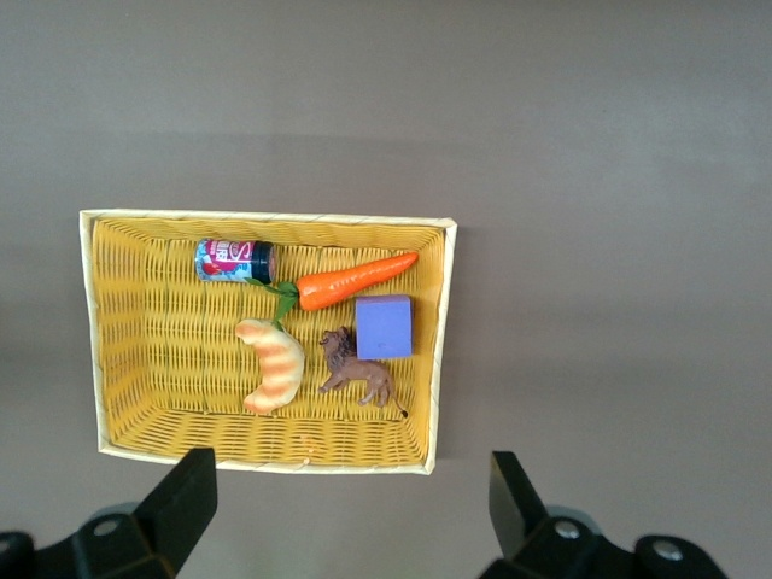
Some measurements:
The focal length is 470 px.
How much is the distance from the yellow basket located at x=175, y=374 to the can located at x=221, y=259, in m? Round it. I'd say 0.18 m.
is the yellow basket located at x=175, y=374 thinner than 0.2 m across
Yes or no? No
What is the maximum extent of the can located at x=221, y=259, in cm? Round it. I'd say 8 cm.
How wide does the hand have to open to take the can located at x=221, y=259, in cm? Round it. Around 4 cm across.
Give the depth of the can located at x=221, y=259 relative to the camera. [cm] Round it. Somewhere near 50 cm.
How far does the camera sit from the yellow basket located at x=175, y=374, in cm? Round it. It's roughly 58 cm from the lens.
